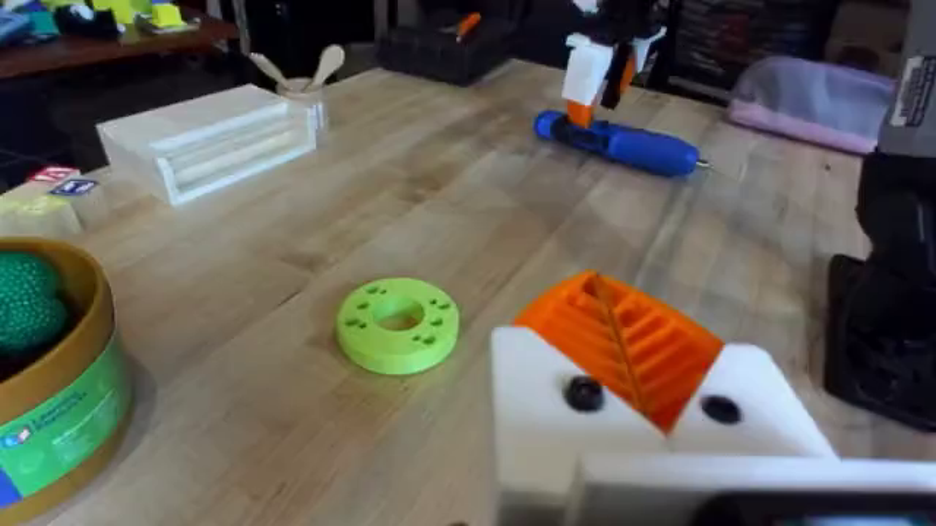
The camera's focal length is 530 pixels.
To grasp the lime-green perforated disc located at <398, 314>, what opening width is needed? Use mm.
88 millimetres.
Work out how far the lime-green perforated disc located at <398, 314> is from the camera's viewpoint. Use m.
0.415 metres.
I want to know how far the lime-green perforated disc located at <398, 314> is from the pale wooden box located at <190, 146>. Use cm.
31.4 centimetres.
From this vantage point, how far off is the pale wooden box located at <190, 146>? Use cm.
55.2 centimetres.
